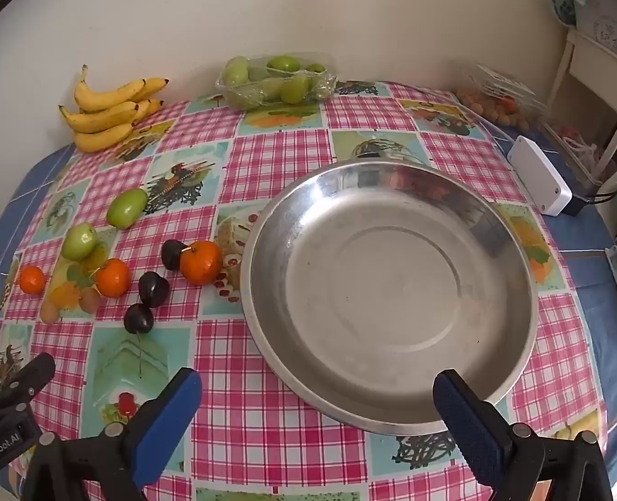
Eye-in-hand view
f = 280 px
Question: What is the distance between the camera and the spot at <430, 417>?
Answer: approximately 13.4 cm

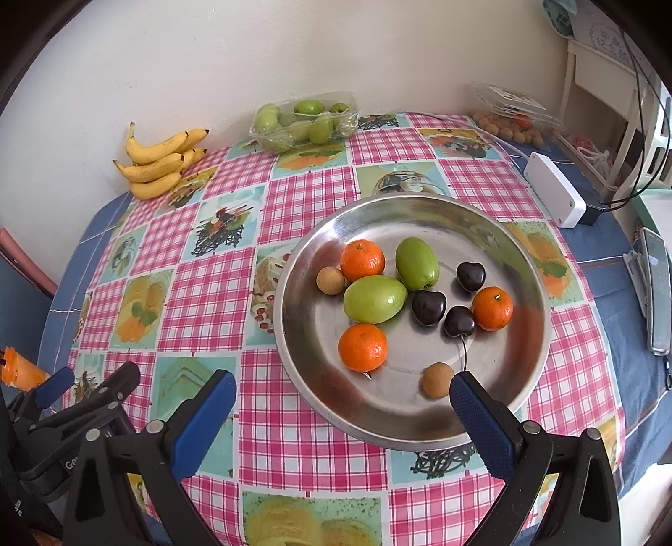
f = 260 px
Question: What is the distance between the camera and the spot at <169, 428>?
Answer: approximately 6.2 cm

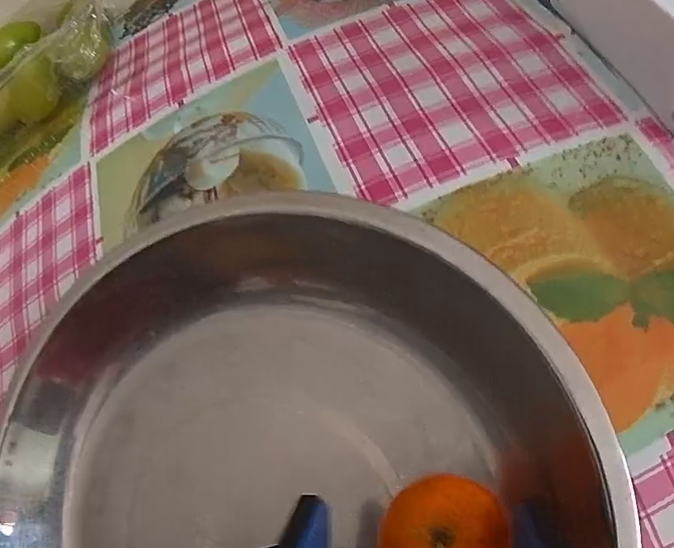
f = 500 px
Question: What is the distance between the camera and the spot at <2, 227>?
Answer: approximately 26.8 cm

